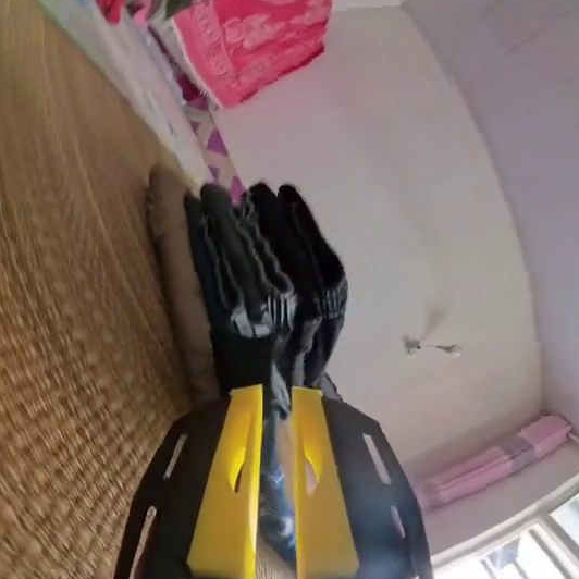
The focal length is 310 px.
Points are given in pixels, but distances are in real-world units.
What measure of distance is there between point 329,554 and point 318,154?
2659 mm

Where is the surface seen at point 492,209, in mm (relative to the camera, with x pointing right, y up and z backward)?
(1691, 789, -2343)

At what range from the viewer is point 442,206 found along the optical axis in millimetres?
2394

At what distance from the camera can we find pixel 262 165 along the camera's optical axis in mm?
2479

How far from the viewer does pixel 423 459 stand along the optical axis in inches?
101.96

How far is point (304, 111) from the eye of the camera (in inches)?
94.30

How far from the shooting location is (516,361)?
2457 mm

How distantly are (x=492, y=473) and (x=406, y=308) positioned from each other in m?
1.81

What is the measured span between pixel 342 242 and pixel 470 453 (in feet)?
8.07

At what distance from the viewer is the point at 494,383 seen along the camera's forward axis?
2498 mm

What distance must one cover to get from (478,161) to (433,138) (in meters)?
0.42

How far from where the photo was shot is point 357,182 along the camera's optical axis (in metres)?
2.44

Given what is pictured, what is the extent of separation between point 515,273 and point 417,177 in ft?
3.88

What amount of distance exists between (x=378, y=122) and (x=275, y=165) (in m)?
0.89

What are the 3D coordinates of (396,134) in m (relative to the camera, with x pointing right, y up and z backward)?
(0.843, 1.300, -2.353)

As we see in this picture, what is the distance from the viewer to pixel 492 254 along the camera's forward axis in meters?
2.39

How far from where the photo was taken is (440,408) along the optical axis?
256.2 centimetres

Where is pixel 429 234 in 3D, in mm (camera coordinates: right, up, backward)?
(1127, 499, -2434)
